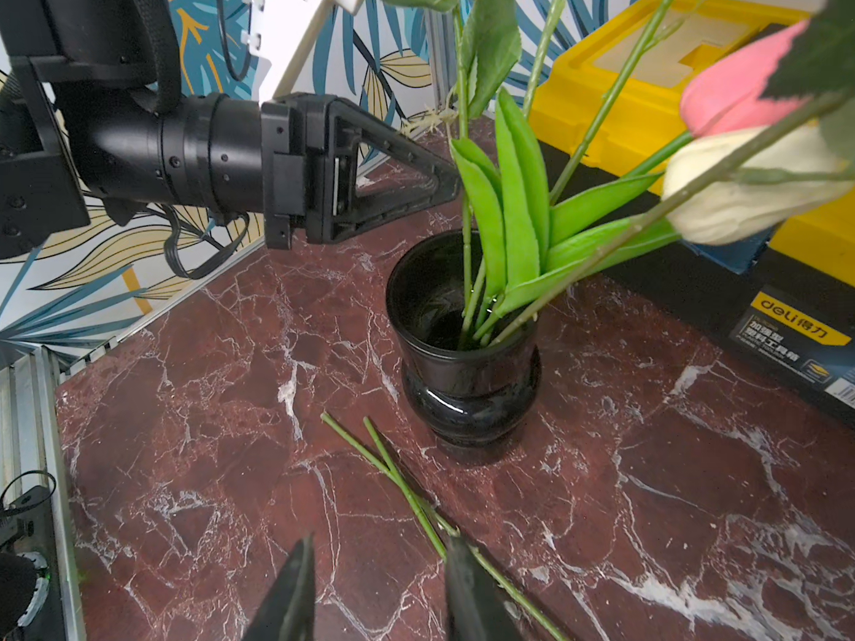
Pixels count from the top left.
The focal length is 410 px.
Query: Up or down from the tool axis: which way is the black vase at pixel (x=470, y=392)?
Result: It's down.
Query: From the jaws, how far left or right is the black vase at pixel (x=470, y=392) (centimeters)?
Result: About 5.7 cm to the right.
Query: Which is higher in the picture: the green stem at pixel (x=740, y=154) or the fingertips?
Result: The green stem at pixel (x=740, y=154) is higher in the picture.
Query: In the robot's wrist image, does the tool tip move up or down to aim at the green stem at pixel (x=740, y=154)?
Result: In the picture, up.
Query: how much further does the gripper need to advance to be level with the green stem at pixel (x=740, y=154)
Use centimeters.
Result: About 5.7 cm, forward only.
